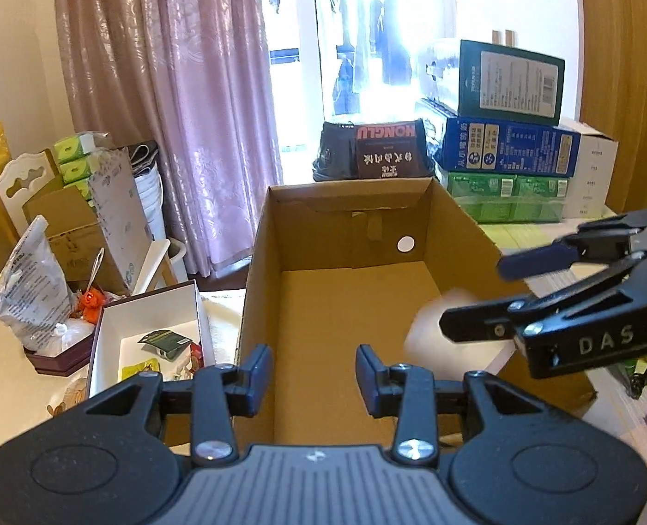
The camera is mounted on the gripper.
Query: Report the point-to-point distance between the surface at column 38, row 148 and the open cardboard box located at column 350, row 269. Answer in centimeters. Digits only.
Result: 162.8
Query: Can you measure the surface at column 134, row 239 to the surface at column 558, row 229 (centimeters)? Digits only.
Result: 118.1
Query: quick check: the open cardboard box located at column 350, row 269 or the surface at column 134, row 239 closer to cam?
Result: open cardboard box located at column 350, row 269
